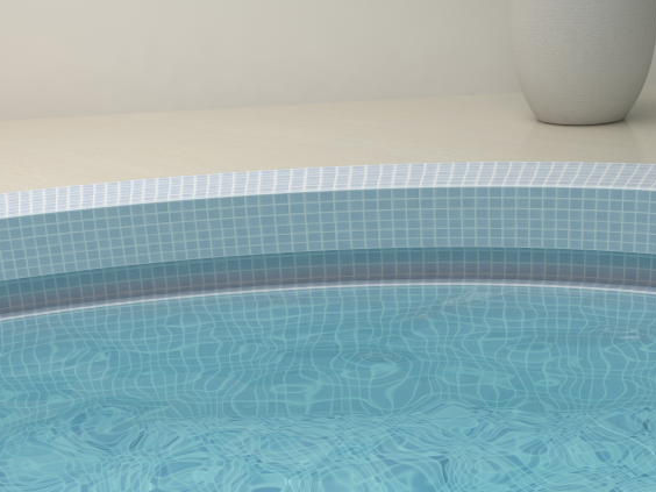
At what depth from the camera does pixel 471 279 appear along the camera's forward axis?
134 inches

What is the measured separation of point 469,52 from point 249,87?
1194 millimetres

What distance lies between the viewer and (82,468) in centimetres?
231

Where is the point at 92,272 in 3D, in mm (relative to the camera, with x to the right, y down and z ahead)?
(-783, 90, 3446)

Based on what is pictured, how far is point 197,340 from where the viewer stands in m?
3.05

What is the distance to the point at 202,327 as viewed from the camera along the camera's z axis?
315 cm

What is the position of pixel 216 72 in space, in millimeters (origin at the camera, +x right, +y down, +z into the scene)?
(-595, -925, 5616)

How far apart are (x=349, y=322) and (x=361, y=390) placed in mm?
499

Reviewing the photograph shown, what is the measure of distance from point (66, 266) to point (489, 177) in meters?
1.39

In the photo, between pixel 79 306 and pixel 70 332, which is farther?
pixel 79 306

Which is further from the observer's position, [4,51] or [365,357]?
[4,51]

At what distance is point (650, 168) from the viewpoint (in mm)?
3375

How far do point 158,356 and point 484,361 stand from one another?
92 centimetres

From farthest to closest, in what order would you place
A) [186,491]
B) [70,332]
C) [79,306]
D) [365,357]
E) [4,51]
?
[4,51] > [79,306] > [70,332] > [365,357] > [186,491]

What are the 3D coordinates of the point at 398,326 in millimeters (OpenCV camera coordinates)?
(210, 240, 3063)

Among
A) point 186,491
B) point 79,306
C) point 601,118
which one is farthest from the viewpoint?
point 601,118

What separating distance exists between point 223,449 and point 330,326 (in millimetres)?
807

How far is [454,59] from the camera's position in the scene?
5.60 metres

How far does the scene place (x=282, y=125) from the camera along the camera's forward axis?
16.6 ft

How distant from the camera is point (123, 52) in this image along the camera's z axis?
18.3 ft

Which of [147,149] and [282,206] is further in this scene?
[147,149]

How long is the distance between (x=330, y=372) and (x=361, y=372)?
0.27 ft

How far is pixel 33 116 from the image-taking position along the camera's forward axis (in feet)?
18.6
